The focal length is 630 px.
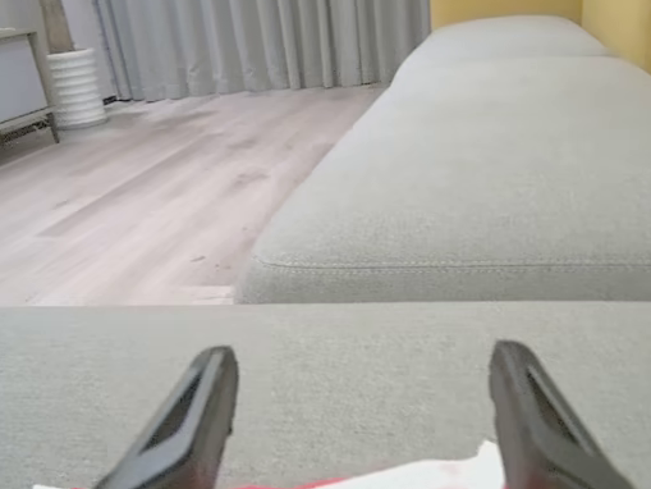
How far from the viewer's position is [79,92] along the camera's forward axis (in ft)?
10.524

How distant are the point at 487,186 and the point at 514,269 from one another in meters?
0.122

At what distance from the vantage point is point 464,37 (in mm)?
1929

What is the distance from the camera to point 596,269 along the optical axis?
1.651 feet

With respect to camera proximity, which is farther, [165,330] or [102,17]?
[102,17]

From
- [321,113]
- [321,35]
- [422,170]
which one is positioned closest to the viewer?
[422,170]

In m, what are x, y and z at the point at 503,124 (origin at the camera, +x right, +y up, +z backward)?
(0.226, 0.151, -0.811)

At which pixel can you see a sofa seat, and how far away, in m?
(544,173), 0.624 m

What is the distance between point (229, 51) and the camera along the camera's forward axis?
12.291 feet

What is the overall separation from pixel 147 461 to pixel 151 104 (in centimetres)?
394.8

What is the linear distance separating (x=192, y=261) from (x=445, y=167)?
36.55 inches

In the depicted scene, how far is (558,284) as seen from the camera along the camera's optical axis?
50.9 cm

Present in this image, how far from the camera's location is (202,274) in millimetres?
1409

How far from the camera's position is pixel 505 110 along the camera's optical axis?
88.3cm

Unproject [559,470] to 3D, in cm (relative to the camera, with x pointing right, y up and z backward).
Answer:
(2.9, -2.8, -7.4)

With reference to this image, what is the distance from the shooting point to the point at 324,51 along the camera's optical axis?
11.863 ft

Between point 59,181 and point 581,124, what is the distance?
2009mm

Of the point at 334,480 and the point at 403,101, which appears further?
the point at 403,101
